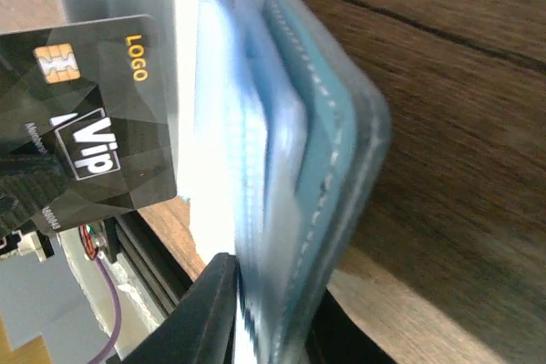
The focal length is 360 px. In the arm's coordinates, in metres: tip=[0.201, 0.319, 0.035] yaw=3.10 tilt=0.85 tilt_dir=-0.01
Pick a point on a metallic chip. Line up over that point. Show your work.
Metallic chip: at (56, 63)
Spot straight below the gripper: (317, 234)
Gap right in the image: about -0.056 m
Gap up in the image: about 0.050 m
Image right, in the arm's axes = (cos(yaw), sin(yaw)) = (cos(3.10), sin(3.10)) = (-0.999, 0.042)
Image up, in the arm's axes = (-sin(yaw), cos(yaw)) = (-0.042, -0.999)
Move = gap right * image right + gap up * image up = -0.056 * (-0.999, 0.042) + 0.050 * (-0.042, -0.999) = (0.054, -0.052) m
New position = tip + move = (0.201, 0.319) + (0.054, -0.052) = (0.255, 0.267) m
Length of the move = sqrt(0.054^2 + (-0.052)^2) = 0.075 m
Lined up already (within 0.02 m)? 0.075 >= 0.02, so no
